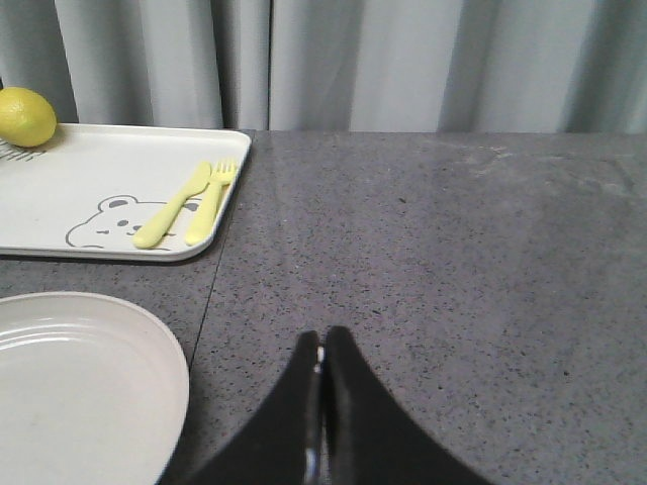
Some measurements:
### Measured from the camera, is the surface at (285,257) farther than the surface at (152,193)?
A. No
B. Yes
A. No

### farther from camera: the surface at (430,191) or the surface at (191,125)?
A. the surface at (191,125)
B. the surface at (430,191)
A. the surface at (191,125)

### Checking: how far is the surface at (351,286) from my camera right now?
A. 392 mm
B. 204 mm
A. 392 mm

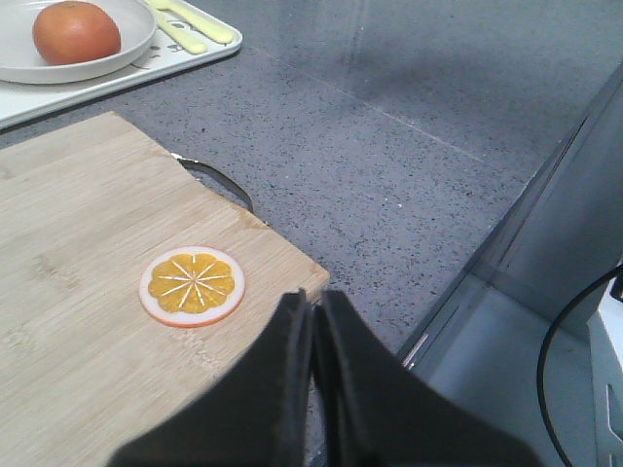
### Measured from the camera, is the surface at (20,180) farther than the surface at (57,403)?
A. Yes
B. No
A. Yes

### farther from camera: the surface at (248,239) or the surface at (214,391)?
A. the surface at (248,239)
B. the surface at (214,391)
A. the surface at (248,239)

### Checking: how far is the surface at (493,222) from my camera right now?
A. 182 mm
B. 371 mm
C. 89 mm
B. 371 mm

